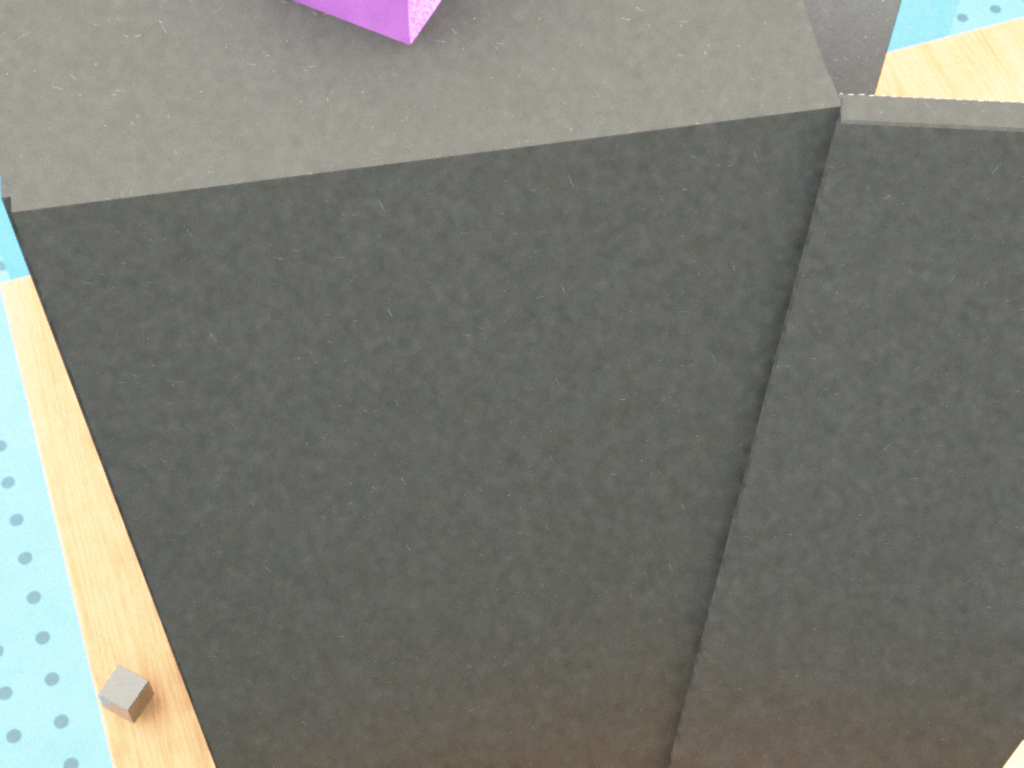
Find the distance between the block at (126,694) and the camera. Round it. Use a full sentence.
The block at (126,694) sits 1.24 m from the camera.

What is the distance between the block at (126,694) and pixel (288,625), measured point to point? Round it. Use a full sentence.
The distance from the block at (126,694) to pixel (288,625) is 0.35 m.

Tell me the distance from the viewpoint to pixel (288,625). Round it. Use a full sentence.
The estimated depth of pixel (288,625) from the camera is 0.93 m.

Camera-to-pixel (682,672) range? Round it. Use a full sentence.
The distance from the camera to pixel (682,672) is 1.09 m.

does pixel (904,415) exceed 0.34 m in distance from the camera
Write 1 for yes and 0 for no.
1

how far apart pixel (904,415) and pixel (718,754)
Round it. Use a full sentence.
Going straight from pixel (904,415) to pixel (718,754) covers 0.45 m.

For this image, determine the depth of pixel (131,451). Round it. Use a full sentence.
The distance between the lens and pixel (131,451) is 0.76 m.

